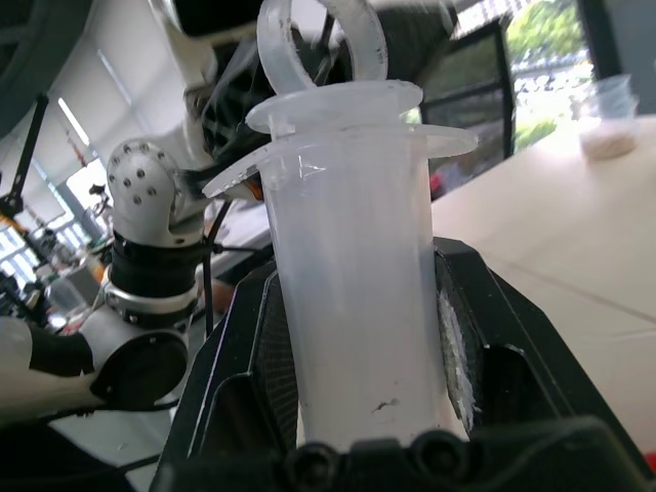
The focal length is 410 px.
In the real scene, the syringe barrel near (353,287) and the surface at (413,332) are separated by 16 millimeters, point to point.
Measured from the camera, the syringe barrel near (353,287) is 78 millimeters away.
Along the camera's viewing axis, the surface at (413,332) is 81 millimeters out.
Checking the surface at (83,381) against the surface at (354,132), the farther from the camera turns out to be the surface at (83,381).
